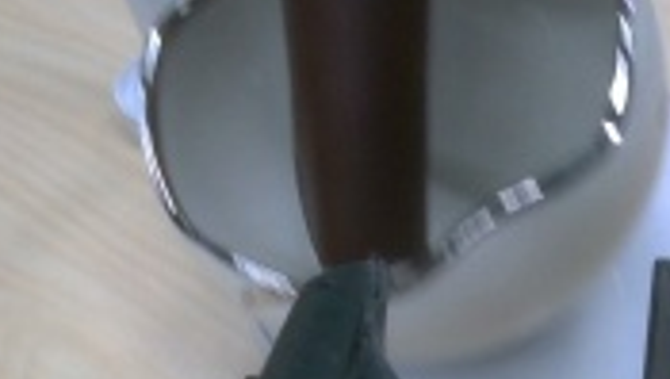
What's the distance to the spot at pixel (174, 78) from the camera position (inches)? 9.1
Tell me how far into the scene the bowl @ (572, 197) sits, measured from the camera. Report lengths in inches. 6.7
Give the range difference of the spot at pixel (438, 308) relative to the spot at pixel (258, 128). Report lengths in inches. -2.6
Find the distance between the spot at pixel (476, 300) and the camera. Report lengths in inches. 7.1
